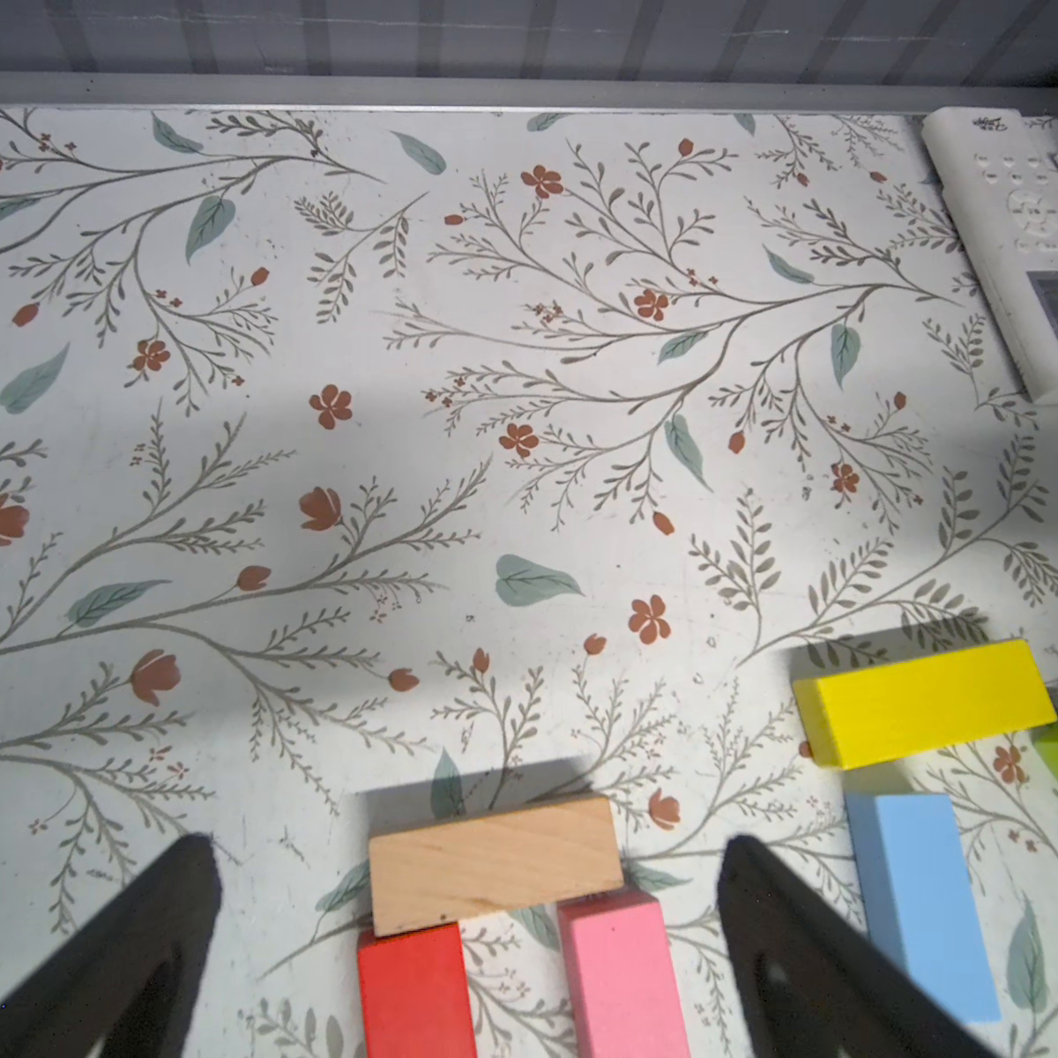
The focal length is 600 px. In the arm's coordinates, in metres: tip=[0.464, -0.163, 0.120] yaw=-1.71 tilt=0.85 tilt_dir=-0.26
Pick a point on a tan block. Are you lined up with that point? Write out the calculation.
Tan block: pixel (494, 861)
Where the gripper would land if lowered straight down: (424, 820)
Offset right in the image ≈ 0.021 m
Offset up in the image ≈ -0.010 m
Image right, in the arm's axes = (cos(yaw), sin(yaw)) = (cos(-1.71), sin(-1.71)) = (-0.139, -0.990)
Image up, in the arm's axes = (-sin(yaw), cos(yaw)) = (0.990, -0.139)
Move = offset right · image right + offset up · image up = 0.021 · (-0.139, -0.990) + (-0.010) · (0.990, -0.139) = (-0.013, -0.019) m
Target = tip + move = (0.464, -0.163) + (-0.013, -0.019) = (0.451, -0.182) m
Length of the move = √((-0.013)² + (-0.019)²) = 0.023 m
Lined up (within 0.02 m)? 0.023 ≥ 0.02, so no
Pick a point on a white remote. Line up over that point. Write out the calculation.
White remote: pixel (1029, 266)
Where the gripper would land if lowered straight down: (424, 820)
Offset right in the image ≈ 0.276 m
Offset up in the image ≈ 0.217 m
Image right, in the arm's axes = (cos(yaw), sin(yaw)) = (cos(-1.71), sin(-1.71)) = (-0.139, -0.990)
Image up, in the arm's axes = (-sin(yaw), cos(yaw)) = (0.990, -0.139)
Move = offset right · image right + offset up · image up = 0.276 · (-0.139, -0.990) + 0.217 · (0.990, -0.139) = (0.176, -0.303) m
Target = tip + move = (0.464, -0.163) + (0.176, -0.303) = (0.640, -0.466) m
Length of the move = √(0.176² + (-0.303)²) = 0.350 m
Already lined up (within 0.02 m)? 0.350 ≥ 0.02, so no
